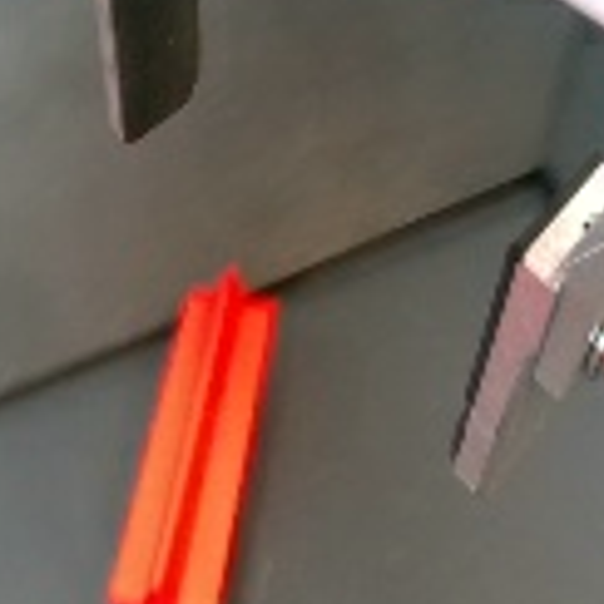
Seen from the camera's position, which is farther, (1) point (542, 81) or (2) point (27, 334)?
(1) point (542, 81)

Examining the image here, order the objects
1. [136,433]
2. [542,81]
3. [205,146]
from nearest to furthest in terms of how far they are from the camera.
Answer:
[136,433] < [205,146] < [542,81]

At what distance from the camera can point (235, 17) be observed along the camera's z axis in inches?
12.26

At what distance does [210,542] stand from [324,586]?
4.3 cm

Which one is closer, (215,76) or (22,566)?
(22,566)

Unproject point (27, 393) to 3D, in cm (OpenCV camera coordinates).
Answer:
(-10.7, 2.7, 29.6)

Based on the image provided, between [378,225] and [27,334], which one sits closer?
[27,334]

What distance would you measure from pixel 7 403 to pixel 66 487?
0.134ft

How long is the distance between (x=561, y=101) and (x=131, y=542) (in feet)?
0.795

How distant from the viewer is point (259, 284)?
319mm

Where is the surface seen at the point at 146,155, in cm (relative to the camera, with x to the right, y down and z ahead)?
(-6.1, -4.2, 30.3)

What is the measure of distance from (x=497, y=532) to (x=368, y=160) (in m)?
0.127

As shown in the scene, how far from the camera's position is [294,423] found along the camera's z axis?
294 mm

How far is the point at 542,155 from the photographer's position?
14.16 inches

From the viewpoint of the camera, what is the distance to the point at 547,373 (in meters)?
0.113

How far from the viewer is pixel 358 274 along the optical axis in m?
0.335

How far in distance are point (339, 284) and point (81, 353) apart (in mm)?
109

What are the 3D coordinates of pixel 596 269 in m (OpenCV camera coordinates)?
(0.038, -0.003, 0.103)

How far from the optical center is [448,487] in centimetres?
28.0

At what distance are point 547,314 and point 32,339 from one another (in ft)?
0.751

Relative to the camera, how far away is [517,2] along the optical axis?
0.351 metres

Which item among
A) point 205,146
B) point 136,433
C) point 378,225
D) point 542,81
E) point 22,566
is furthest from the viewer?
point 542,81

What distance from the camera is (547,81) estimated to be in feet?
1.175
